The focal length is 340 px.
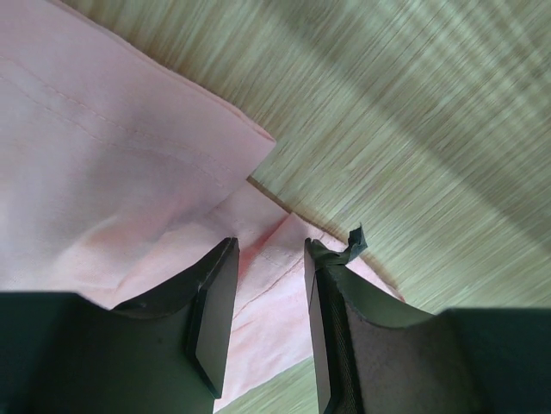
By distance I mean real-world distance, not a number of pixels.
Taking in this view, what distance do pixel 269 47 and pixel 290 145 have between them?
37mm

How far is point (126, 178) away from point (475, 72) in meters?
0.14

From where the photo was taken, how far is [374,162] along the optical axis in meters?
0.14

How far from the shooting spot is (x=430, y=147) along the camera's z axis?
14.3cm

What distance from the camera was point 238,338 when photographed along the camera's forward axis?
20.5 centimetres

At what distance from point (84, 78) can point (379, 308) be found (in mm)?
110

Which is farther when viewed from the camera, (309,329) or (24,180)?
(309,329)

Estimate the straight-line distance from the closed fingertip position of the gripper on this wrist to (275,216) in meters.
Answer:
0.01

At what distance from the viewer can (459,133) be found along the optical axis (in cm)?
14.1

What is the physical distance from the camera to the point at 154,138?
0.391 ft

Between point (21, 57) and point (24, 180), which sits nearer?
point (21, 57)

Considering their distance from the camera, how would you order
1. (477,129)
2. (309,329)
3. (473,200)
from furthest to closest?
(309,329) > (473,200) > (477,129)

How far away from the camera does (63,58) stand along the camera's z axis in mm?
101

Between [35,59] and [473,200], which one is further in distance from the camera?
[473,200]

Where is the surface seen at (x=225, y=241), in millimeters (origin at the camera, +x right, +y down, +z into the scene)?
(-21, 14, 137)

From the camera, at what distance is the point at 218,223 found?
15.1 centimetres

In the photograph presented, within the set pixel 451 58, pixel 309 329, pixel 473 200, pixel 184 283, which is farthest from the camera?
pixel 309 329

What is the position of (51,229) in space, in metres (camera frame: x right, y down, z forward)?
(-0.090, 0.009, 0.134)

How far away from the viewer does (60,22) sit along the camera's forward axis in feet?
0.32

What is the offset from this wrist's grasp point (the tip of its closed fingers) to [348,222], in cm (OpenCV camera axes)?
(3.7, -1.0, 1.5)

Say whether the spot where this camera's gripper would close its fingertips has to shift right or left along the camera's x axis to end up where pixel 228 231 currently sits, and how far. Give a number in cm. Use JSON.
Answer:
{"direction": "left", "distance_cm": 1.9}

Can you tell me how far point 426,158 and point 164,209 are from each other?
0.373ft

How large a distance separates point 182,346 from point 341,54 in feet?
0.33

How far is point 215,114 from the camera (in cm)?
11.9

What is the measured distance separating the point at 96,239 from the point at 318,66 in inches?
4.38

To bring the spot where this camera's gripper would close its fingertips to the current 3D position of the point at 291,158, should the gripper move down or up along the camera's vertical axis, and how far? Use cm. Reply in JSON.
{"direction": "up", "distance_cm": 3.7}

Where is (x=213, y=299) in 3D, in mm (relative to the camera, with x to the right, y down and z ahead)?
(-17, 25, 92)
